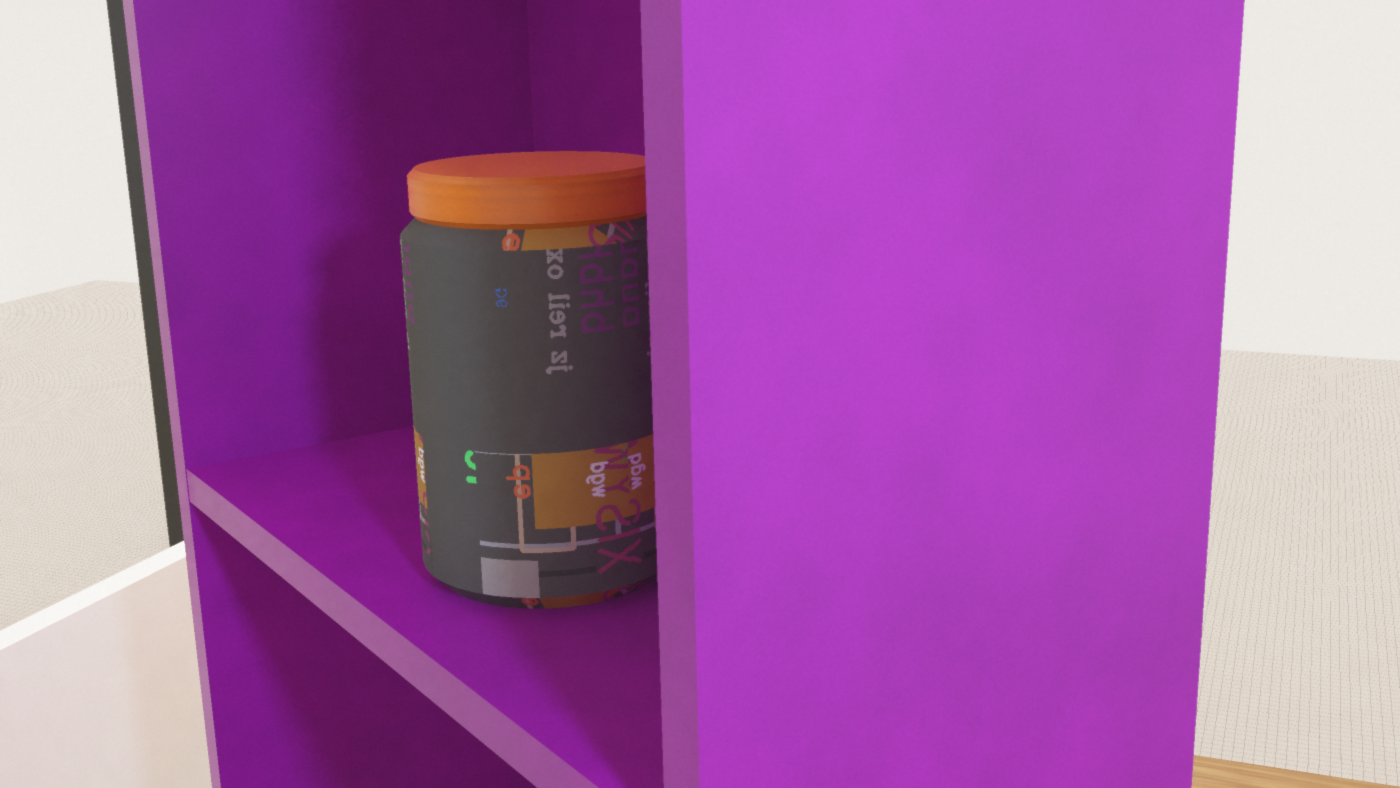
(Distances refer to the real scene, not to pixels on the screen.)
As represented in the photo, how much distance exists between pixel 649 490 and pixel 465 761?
0.305 m

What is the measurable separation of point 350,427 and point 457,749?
0.554 ft

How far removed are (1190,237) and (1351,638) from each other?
8.167 ft

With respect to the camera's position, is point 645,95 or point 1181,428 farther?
point 1181,428

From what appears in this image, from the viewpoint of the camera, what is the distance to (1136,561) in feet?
1.288

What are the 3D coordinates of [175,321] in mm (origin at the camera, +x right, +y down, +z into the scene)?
(-206, -29, 601)

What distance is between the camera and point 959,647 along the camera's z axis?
0.360m

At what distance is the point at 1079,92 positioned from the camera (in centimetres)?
34.6

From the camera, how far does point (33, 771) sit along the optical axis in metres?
0.847

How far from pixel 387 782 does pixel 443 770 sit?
1.10 inches

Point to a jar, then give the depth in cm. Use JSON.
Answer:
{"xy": [532, 375], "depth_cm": 44.2}

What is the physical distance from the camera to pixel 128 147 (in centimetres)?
260.8

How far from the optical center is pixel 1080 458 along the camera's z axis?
372 millimetres

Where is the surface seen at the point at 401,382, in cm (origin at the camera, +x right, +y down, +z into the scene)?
(-12.9, -0.5, 66.2)

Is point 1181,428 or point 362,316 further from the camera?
point 362,316

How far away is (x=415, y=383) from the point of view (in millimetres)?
467

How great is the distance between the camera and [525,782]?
0.742m

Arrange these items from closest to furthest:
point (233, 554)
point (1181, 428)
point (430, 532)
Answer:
1. point (1181, 428)
2. point (430, 532)
3. point (233, 554)
